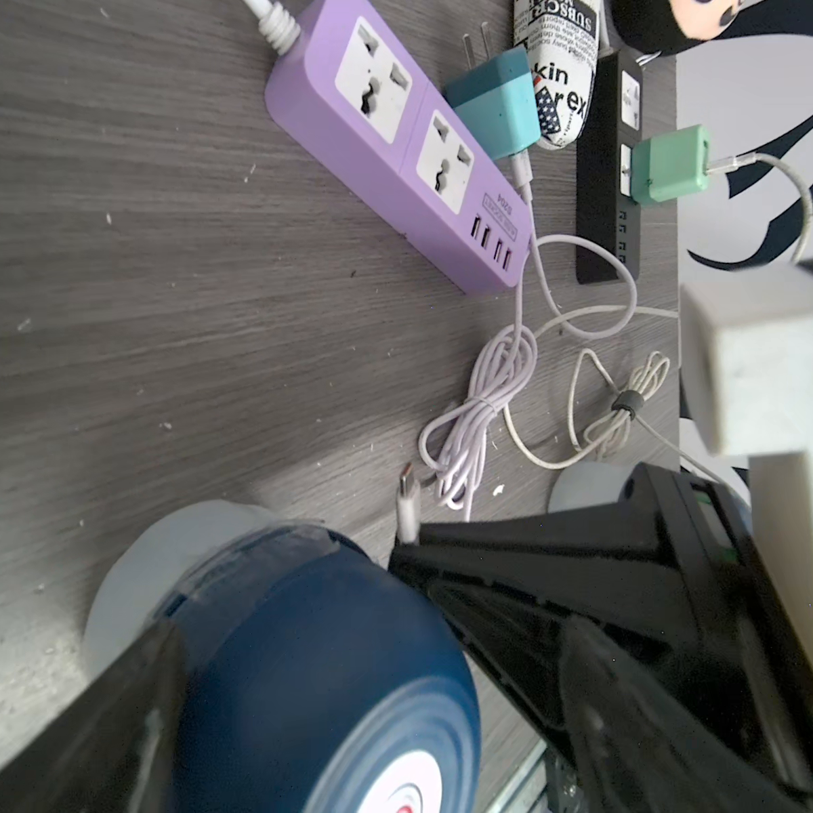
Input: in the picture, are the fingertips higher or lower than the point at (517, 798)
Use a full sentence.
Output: The fingertips are higher in the picture.
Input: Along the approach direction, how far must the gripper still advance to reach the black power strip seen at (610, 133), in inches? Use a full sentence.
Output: For the fingertips to be even with the black power strip seen at (610, 133), the arm must advance 12.7 inches.
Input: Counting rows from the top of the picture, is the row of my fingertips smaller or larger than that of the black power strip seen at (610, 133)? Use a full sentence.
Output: The row number is larger for the fingertips.
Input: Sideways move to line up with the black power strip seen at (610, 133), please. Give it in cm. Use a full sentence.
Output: Lining my fingers up with the black power strip seen at (610, 133) takes a sideways move of 18.5 centimeters right.
